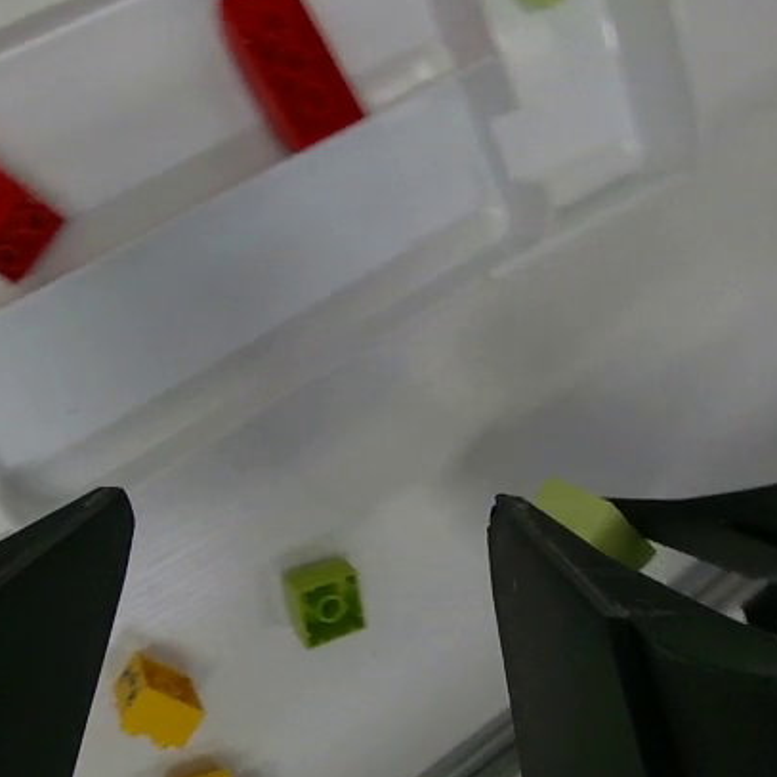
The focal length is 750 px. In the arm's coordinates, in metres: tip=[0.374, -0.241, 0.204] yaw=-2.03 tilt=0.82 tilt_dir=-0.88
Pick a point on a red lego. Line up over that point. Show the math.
Red lego: pixel (294, 75)
Going straight down, the gripper lands at: (142, 400)
Gap right in the picture ≈ 0.057 m
Gap up in the picture ≈ 0.129 m
Picture right, in the arm's axes = (cos(yaw), sin(yaw)) = (cos(-2.03), sin(-2.03)) = (-0.443, -0.896)
Picture up, in the arm's axes = (-sin(yaw), cos(yaw)) = (0.896, -0.443)
Move = gap right · picture right + gap up · picture up = 0.057 · (-0.443, -0.896) + 0.129 · (0.896, -0.443) = (0.090, -0.108) m
New position = tip + move = (0.374, -0.241) + (0.090, -0.108) = (0.464, -0.349) m
Distance to move = √(0.090² + (-0.108)²) = 0.141 m
Lined up before moving (within 0.02 m)? 0.141 ≥ 0.02, so no
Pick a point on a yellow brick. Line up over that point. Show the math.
Yellow brick: pixel (159, 699)
Going straight down, the gripper lands at: (142, 400)
Gap right in the picture ≈ 0.000 m
Gap up in the picture ≈ -0.126 m
Picture right, in the arm's axes = (cos(yaw), sin(yaw)) = (cos(-2.03), sin(-2.03)) = (-0.443, -0.896)
Picture up, in the arm's axes = (-sin(yaw), cos(yaw)) = (0.896, -0.443)
Move = gap right · picture right + gap up · picture up = 0.000 · (-0.443, -0.896) + (-0.126) · (0.896, -0.443) = (-0.113, 0.056) m
New position = tip + move = (0.374, -0.241) + (-0.113, 0.056) = (0.261, -0.185) m
Distance to move = √((-0.113)² + 0.056²) = 0.126 m
Lined up before moving (within 0.02 m)? 0.126 ≥ 0.02, so no
